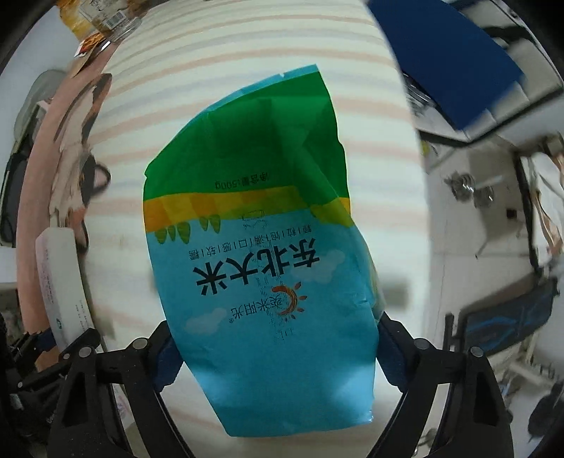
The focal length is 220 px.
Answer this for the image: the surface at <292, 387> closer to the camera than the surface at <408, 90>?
yes
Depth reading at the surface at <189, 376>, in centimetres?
about 13.1 cm
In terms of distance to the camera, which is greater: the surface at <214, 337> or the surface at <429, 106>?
the surface at <429, 106>
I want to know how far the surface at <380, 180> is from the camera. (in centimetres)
about 12.6 cm
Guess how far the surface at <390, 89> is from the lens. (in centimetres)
about 12.7 cm
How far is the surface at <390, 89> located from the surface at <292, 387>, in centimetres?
about 20.8 cm
